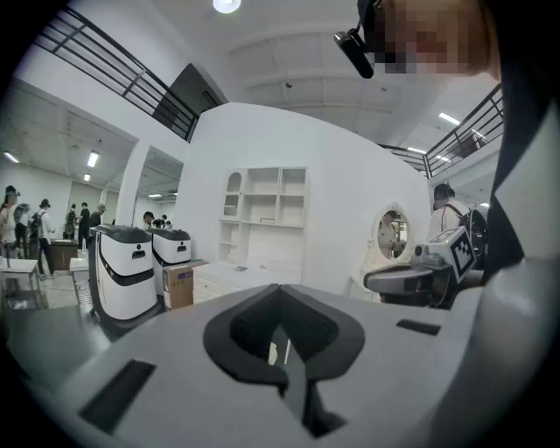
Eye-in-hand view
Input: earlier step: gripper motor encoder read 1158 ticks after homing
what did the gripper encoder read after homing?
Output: it read 1158 ticks after homing.
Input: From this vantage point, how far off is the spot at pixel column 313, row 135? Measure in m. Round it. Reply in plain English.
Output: The z-distance from the camera to the spot at pixel column 313, row 135 is 1.6 m.
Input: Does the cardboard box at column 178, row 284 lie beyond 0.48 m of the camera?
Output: yes
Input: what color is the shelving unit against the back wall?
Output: the shelving unit is white.
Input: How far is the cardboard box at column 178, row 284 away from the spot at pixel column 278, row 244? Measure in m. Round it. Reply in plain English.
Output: The vector from the cardboard box at column 178, row 284 to the spot at pixel column 278, row 244 has a length of 1.2 m.
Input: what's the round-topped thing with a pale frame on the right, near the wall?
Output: an oval mirror
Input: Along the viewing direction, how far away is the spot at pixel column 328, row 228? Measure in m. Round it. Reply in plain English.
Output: The scene depth at the spot at pixel column 328, row 228 is 1.5 m.
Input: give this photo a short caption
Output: gripper's view of a busy white indoor workspace
